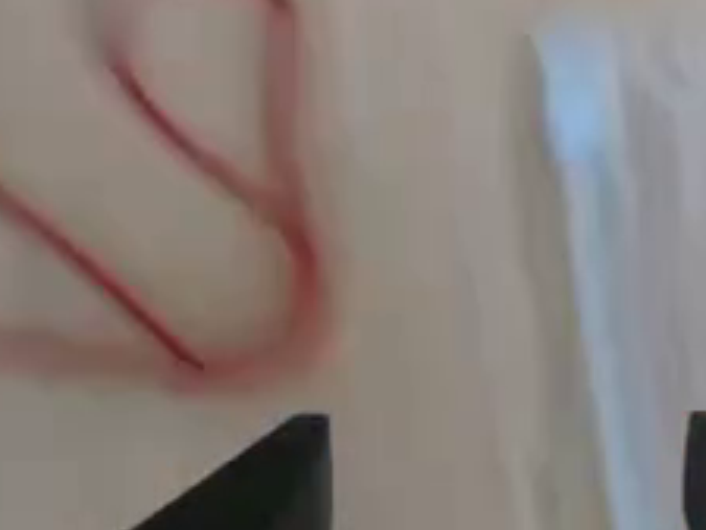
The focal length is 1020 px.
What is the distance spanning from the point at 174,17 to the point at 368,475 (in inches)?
3.41

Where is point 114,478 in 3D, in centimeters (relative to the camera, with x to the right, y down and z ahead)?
(-3.9, 3.5, 16.8)

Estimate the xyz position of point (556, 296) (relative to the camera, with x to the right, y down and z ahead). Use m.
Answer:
(0.040, 0.006, 0.196)

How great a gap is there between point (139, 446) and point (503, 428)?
6.9 cm

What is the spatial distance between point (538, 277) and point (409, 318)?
28 millimetres

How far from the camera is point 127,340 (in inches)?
6.59

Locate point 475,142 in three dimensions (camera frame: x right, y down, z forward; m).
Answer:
(0.023, -0.023, 0.187)

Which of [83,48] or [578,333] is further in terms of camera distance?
[578,333]

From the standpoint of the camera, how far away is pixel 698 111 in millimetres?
205

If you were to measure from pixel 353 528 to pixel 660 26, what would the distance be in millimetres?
115

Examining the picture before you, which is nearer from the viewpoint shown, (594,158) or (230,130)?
(230,130)

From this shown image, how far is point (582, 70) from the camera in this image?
7.66 inches

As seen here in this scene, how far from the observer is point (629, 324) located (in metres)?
0.203

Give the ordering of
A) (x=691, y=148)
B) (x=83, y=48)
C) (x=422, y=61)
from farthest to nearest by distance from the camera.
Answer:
1. (x=691, y=148)
2. (x=422, y=61)
3. (x=83, y=48)

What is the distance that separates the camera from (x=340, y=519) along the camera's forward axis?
183 millimetres

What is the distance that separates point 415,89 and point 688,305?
0.247 feet

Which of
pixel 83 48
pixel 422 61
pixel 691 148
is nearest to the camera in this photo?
pixel 83 48

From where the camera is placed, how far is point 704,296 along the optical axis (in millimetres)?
210

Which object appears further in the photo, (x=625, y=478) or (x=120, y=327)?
(x=625, y=478)

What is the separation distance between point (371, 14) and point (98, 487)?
3.64 inches

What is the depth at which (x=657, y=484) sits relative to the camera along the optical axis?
0.685ft

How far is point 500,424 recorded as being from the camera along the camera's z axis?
194mm

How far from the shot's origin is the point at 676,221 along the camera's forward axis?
0.674 feet
